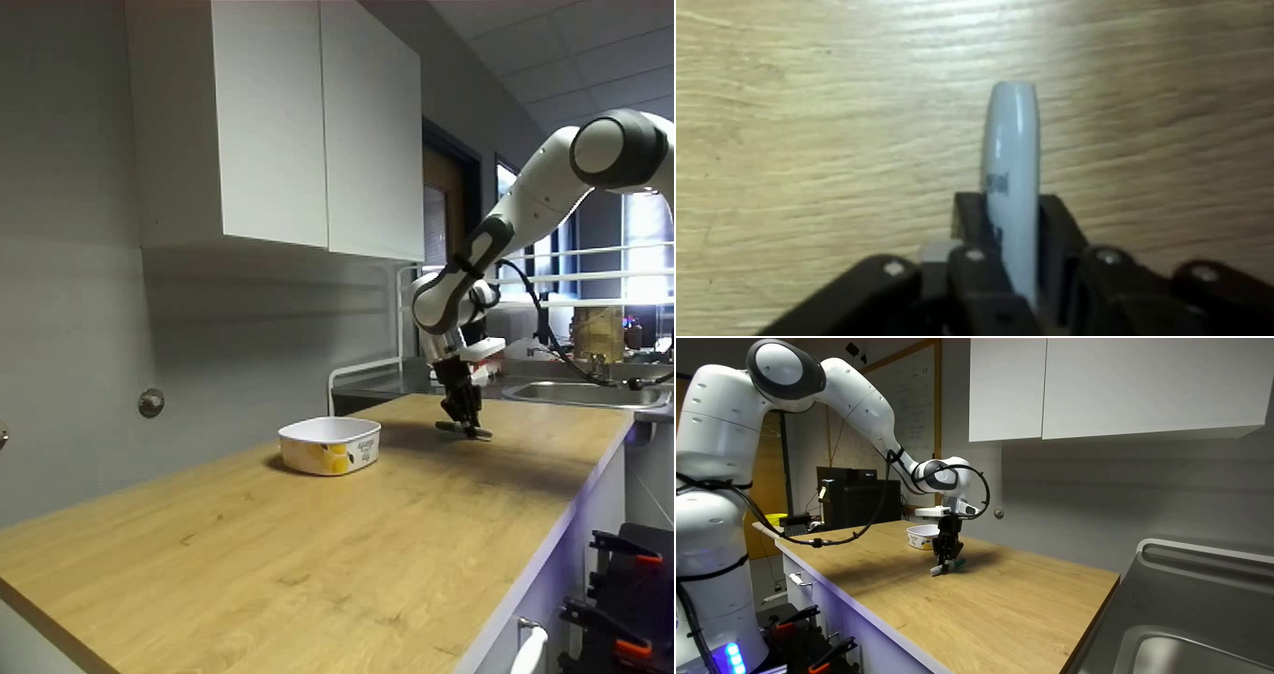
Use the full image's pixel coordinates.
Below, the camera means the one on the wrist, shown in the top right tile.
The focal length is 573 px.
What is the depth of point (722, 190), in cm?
19.0
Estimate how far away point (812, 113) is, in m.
0.185
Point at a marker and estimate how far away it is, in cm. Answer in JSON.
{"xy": [1013, 146], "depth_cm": 15.8}
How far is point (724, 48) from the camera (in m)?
0.186
